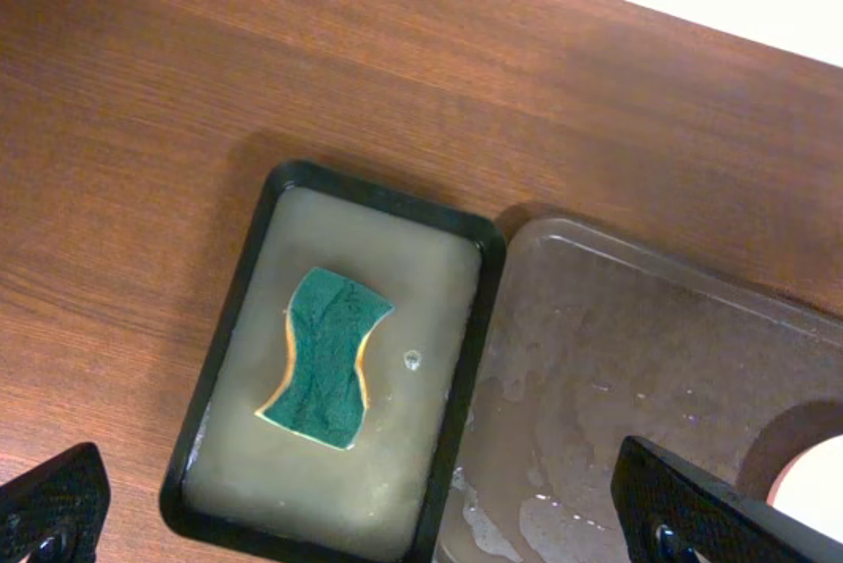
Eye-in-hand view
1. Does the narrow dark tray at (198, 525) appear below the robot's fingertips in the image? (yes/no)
Yes
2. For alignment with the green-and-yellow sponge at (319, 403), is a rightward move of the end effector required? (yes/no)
No
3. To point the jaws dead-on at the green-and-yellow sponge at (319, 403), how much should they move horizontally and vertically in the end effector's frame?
Left 0.032 metres, down 0.163 metres
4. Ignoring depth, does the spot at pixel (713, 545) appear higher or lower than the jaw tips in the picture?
Lower
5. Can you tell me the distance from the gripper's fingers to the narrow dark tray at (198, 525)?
About 0.310 metres
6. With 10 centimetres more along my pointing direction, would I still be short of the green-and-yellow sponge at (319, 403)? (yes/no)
Yes
